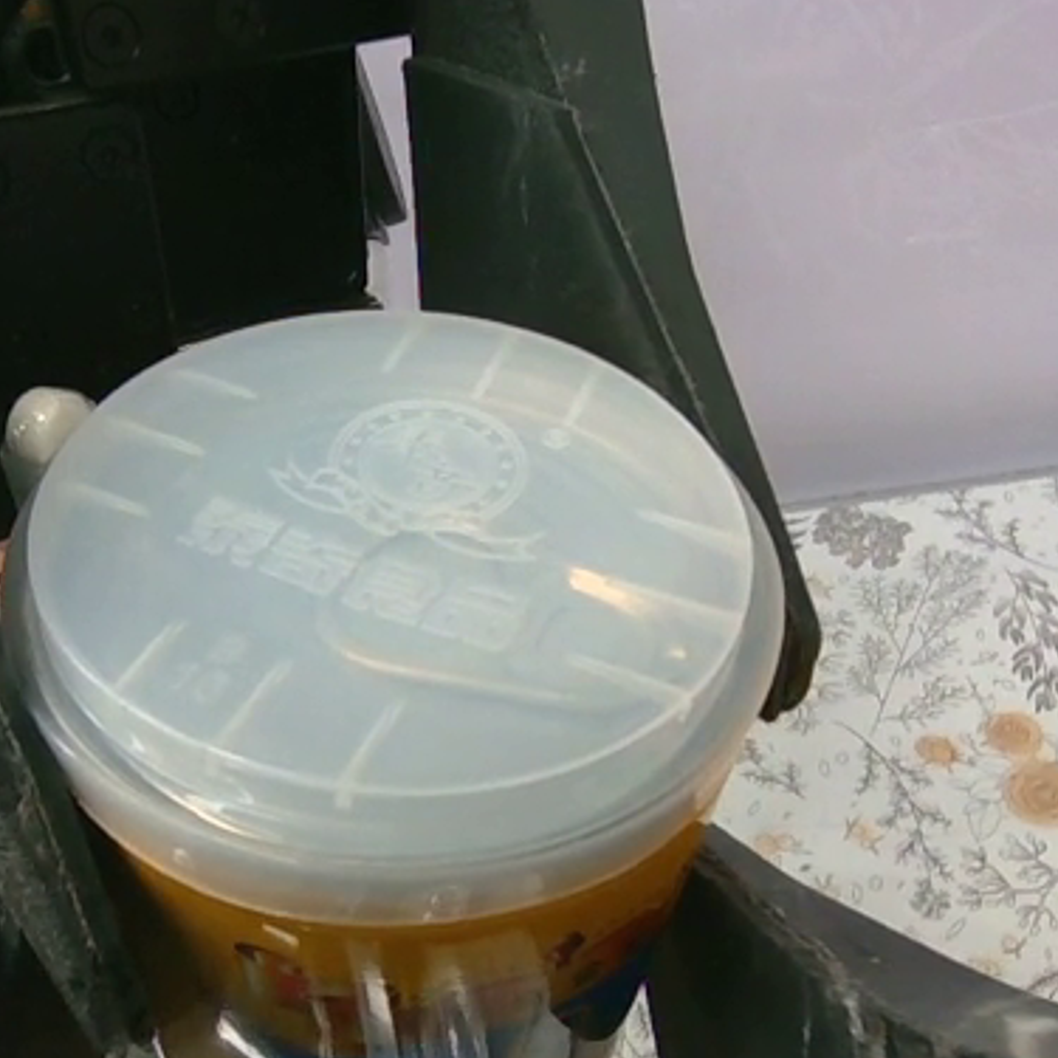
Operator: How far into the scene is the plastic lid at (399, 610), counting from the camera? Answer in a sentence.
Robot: Its depth is about 84 millimetres.
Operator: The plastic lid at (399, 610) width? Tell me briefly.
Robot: About 62 millimetres.
